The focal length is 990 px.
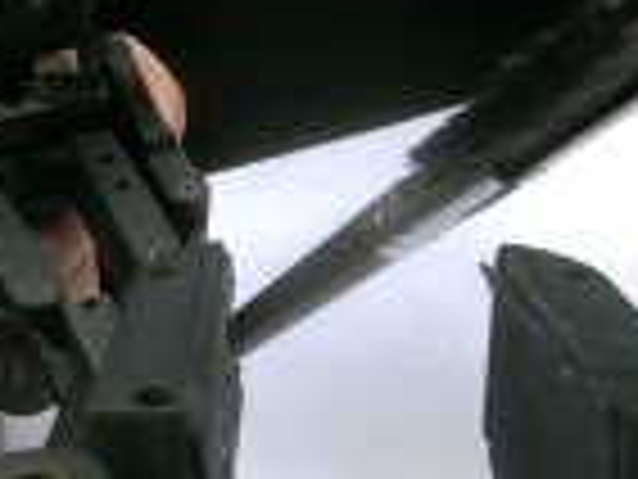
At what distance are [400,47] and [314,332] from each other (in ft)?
1.946

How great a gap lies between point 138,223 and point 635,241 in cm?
26.5

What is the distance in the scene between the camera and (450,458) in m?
0.322

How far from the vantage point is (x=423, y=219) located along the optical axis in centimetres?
9.0

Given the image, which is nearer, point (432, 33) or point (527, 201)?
point (527, 201)

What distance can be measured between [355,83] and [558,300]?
0.875m

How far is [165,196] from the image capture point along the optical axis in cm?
21.9

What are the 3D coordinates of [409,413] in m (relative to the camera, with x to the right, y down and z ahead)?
(0.031, 0.061, 0.345)

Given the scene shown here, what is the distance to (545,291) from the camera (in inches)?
3.70

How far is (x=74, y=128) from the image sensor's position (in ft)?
0.756

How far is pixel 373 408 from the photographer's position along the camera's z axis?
0.351m

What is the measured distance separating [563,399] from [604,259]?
1.108ft

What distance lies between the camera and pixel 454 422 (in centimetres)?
33.7

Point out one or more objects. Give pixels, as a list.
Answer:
- pen (585, 65)

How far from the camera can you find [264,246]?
47.1 centimetres

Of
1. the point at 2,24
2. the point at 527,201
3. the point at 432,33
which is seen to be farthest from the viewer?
the point at 432,33

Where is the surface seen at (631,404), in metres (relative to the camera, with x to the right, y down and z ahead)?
(0.023, 0.012, 0.075)

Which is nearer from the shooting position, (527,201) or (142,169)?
(142,169)
